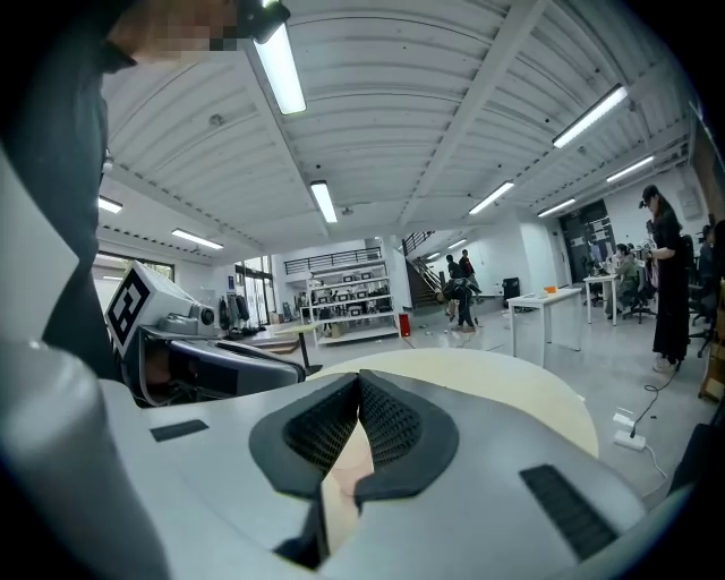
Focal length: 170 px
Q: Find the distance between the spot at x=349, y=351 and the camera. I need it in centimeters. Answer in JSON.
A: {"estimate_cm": 333.8}
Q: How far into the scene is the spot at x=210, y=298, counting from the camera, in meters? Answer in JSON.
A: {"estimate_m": 3.853}
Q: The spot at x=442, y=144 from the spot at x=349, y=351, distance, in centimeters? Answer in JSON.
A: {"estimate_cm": 382.1}
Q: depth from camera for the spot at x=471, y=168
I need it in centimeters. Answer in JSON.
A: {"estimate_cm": 228.9}
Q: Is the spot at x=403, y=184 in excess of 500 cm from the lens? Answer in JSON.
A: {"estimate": false}
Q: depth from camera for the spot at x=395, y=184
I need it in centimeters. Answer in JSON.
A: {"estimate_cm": 273.4}
